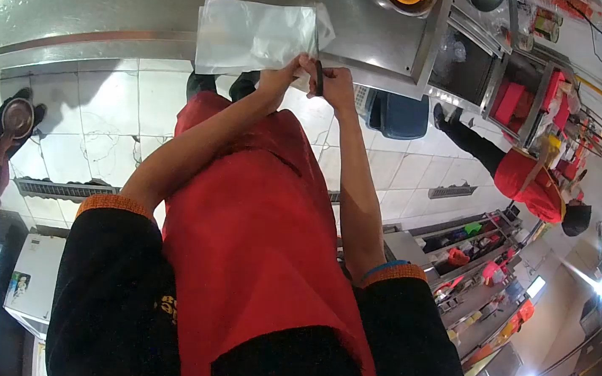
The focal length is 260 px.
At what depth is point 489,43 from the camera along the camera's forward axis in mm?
692

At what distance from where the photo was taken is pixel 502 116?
4.638 ft

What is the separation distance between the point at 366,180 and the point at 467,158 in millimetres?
2715

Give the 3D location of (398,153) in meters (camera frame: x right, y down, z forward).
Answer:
(0.831, -0.279, 2.091)

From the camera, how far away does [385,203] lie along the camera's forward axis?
8.089 feet

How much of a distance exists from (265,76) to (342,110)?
15.8cm

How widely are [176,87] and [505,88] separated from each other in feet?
6.885

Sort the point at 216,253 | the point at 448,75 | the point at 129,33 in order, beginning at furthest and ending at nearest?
the point at 448,75 > the point at 129,33 > the point at 216,253

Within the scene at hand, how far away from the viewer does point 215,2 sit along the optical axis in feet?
1.311

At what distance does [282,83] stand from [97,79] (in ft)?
4.118

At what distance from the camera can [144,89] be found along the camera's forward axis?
44.95 inches

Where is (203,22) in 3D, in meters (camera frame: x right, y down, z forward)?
(-0.194, -0.329, 0.418)

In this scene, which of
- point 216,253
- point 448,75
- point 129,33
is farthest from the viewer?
point 448,75

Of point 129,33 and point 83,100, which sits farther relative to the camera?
point 83,100

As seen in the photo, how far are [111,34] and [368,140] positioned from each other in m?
1.778

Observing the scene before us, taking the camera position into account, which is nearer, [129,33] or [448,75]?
[129,33]

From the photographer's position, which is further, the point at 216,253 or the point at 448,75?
the point at 448,75

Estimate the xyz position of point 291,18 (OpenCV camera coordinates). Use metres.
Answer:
(-0.015, -0.347, 0.452)

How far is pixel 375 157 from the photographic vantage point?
2.017 meters

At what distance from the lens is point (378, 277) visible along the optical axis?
1.225 ft

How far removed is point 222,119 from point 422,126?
1.139 metres

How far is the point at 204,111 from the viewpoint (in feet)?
1.655

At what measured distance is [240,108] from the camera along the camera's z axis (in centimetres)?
42.6
